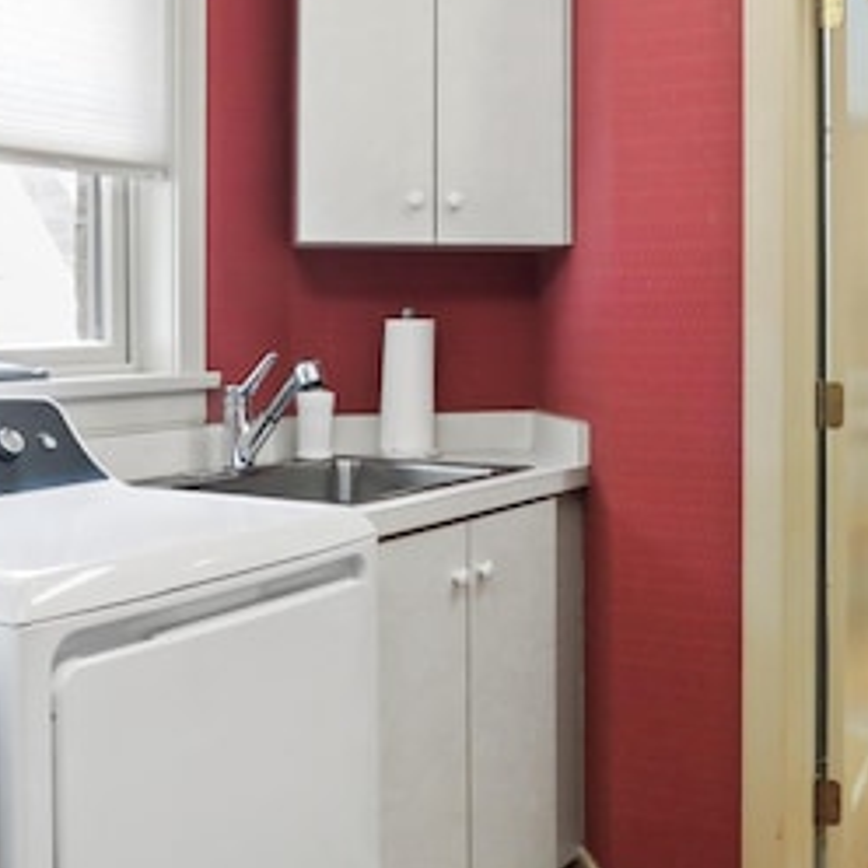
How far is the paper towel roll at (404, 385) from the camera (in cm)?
280.3
